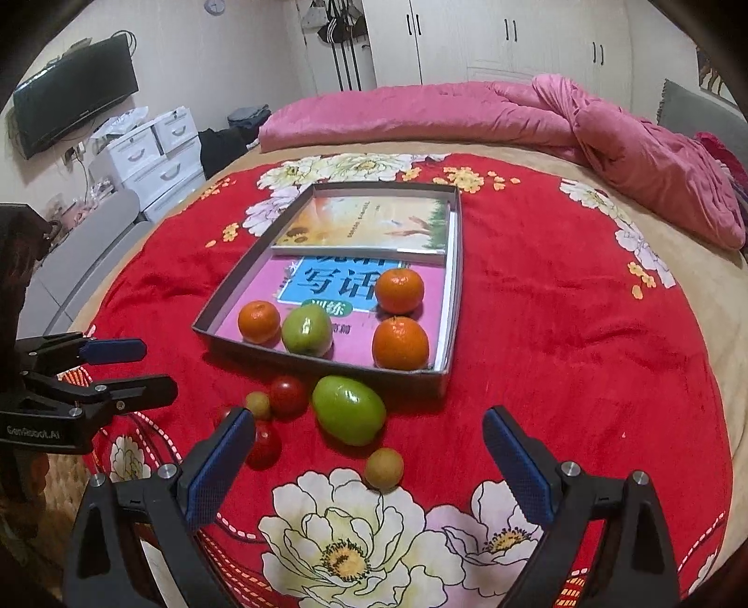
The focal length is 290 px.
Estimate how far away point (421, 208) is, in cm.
35.7
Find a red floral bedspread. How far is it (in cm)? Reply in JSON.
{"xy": [578, 330], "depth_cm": 21.3}
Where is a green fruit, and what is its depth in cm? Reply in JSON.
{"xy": [349, 410], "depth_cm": 17.6}
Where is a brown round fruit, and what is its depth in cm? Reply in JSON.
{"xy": [383, 471], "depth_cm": 16.0}
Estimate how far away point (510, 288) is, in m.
0.249
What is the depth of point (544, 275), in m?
0.254
